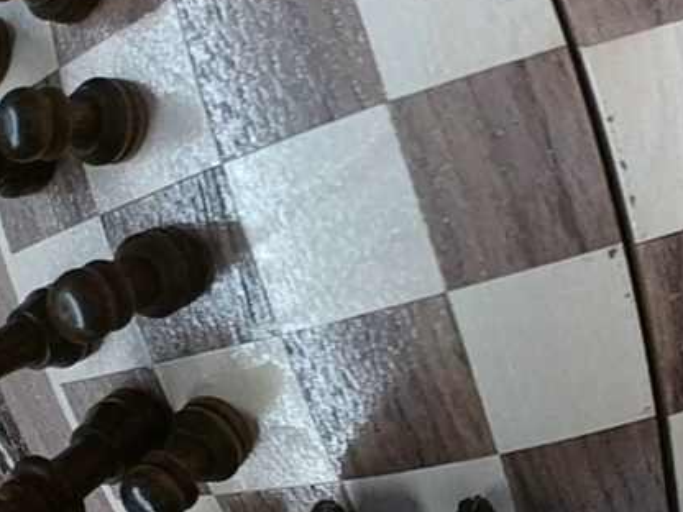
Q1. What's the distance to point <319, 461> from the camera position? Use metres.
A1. 0.100 m.

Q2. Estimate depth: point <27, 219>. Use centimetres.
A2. 10.9 cm.

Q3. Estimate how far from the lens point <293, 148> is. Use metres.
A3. 0.088 m.

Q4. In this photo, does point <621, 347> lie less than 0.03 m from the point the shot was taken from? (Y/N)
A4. N.

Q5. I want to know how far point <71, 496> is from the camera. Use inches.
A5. 3.2 in.

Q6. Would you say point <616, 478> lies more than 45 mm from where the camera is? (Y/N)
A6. Y.

